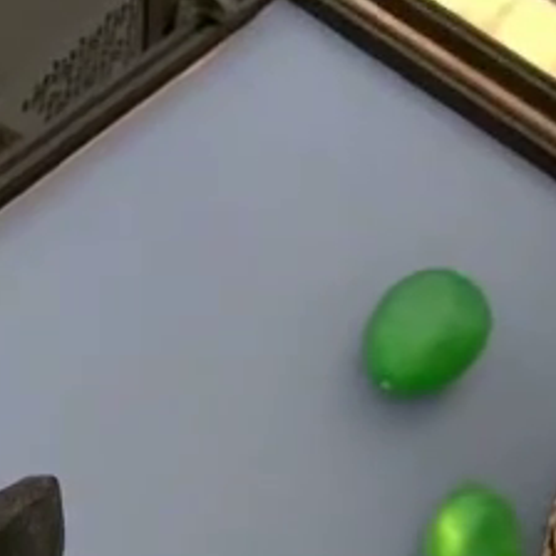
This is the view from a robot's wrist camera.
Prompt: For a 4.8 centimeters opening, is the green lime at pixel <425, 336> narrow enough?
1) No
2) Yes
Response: 1) No

